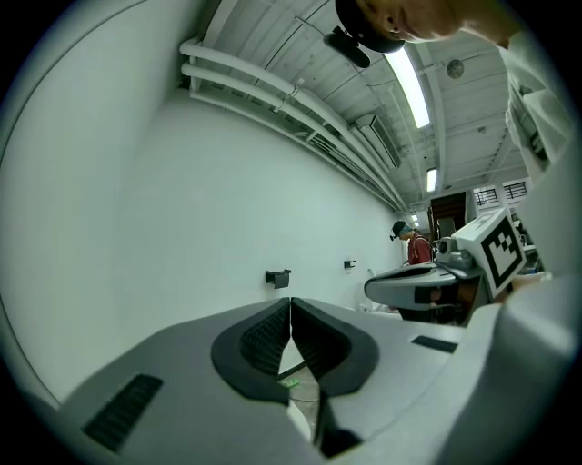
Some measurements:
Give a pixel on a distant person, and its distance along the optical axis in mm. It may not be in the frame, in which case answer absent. [414, 245], 1183 millimetres
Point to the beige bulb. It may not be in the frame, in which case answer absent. absent
